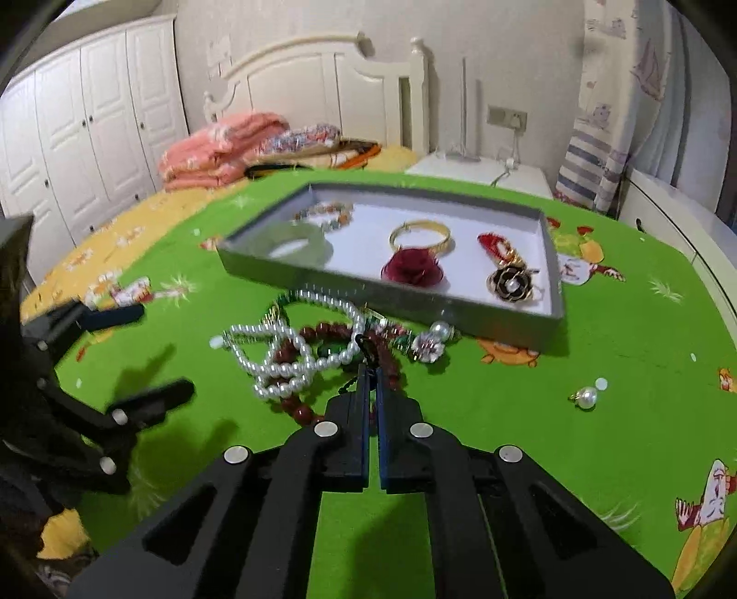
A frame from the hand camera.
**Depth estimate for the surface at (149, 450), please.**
roughly 12.8cm

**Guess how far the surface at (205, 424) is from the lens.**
roughly 14.6cm

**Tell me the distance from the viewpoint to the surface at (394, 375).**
roughly 15.8cm

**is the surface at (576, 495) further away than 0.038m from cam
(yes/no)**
yes

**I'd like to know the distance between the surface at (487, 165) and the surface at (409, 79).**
roughly 51.3cm

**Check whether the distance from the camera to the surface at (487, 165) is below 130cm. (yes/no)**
yes

